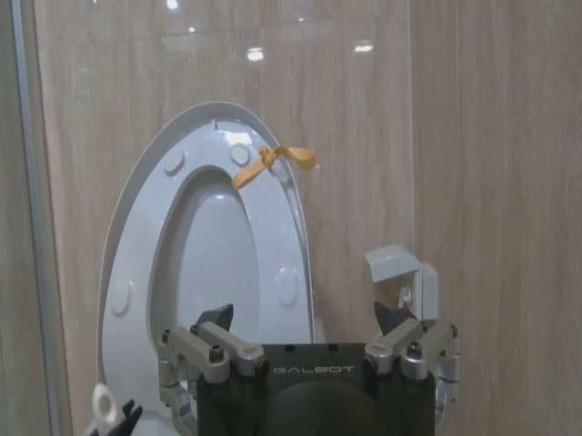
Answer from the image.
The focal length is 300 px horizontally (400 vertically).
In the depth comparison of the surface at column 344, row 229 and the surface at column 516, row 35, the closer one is the surface at column 516, row 35.
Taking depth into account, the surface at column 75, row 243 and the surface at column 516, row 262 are 107.4 cm apart.
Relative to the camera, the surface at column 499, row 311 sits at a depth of 46.7 cm.
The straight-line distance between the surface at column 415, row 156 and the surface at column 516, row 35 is 37.8 cm.
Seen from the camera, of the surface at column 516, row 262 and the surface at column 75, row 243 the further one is the surface at column 75, row 243.
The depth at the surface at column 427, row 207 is 72.5 cm.
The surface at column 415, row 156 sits 79.2 cm from the camera.
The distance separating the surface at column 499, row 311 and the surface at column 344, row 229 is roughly 41.6 cm.
